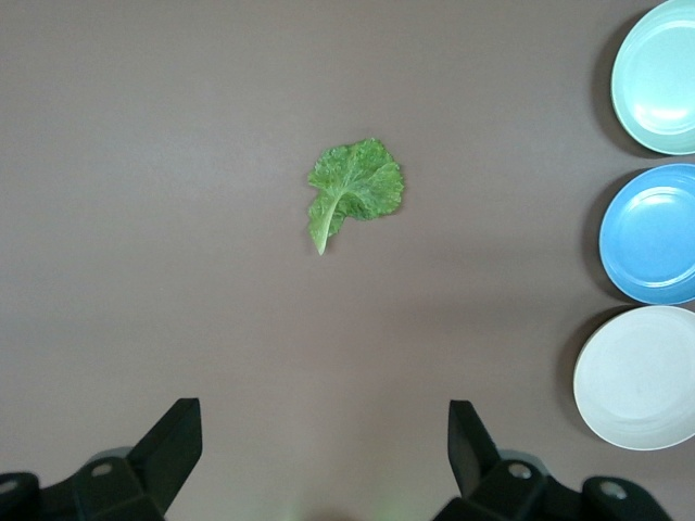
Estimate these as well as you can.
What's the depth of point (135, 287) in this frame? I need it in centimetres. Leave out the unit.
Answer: 62.7
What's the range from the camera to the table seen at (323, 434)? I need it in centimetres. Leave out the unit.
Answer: 66.0
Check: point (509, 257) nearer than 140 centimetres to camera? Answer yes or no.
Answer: yes
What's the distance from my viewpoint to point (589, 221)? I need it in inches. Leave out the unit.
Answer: 23.7
